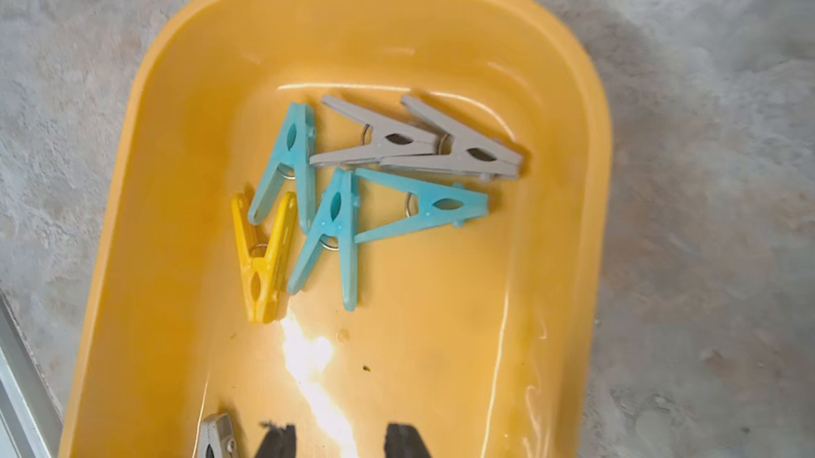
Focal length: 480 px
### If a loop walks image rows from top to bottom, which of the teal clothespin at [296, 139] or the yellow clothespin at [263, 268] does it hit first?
the teal clothespin

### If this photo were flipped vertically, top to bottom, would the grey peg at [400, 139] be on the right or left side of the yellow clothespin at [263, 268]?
right

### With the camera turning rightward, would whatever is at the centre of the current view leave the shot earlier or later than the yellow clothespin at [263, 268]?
later

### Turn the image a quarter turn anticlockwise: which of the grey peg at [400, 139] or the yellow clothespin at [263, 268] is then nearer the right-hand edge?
the yellow clothespin

